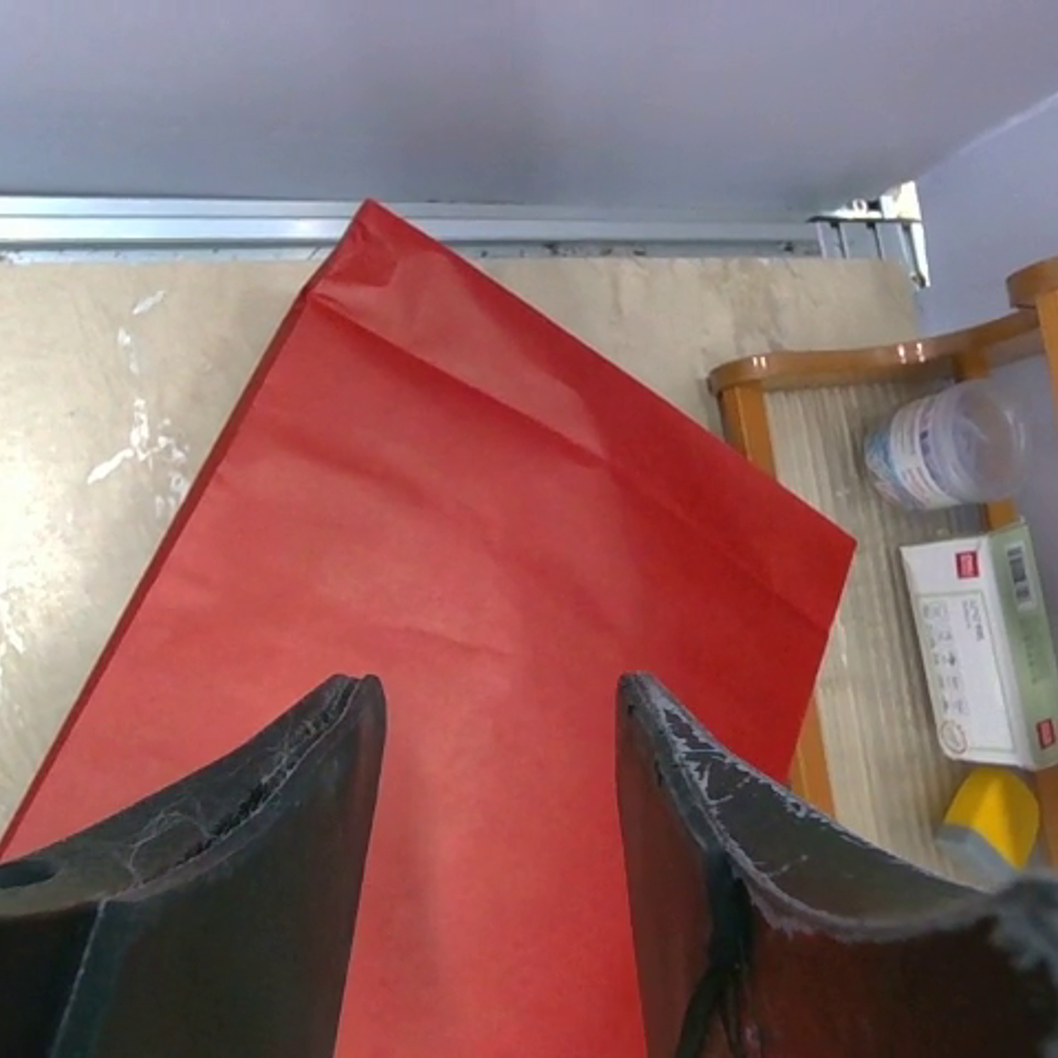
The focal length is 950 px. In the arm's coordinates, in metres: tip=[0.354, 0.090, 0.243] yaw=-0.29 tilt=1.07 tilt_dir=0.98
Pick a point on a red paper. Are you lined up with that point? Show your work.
Red paper: pixel (472, 530)
Going straight down, the gripper lands at: (223, 685)
Offset right in the picture ≈ 0.059 m
Offset up in the picture ≈ 0.051 m
Picture right, in the arm's axes = (cos(yaw), sin(yaw)) = (cos(-0.29), sin(-0.29)) = (0.958, -0.286)
Picture up, in the arm's axes = (-sin(yaw), cos(yaw)) = (0.286, 0.958)
Move = offset right * picture right + offset up * picture up = 0.059 * (0.958, -0.286) + 0.051 * (0.286, 0.958) = (0.071, 0.032) m
New position = tip + move = (0.354, 0.090) + (0.071, 0.032) = (0.425, 0.122) m
Distance to move = sqrt(0.071^2 + 0.032^2) = 0.078 m
Lined up (within 0.02 m)? 0.078 >= 0.02, so no
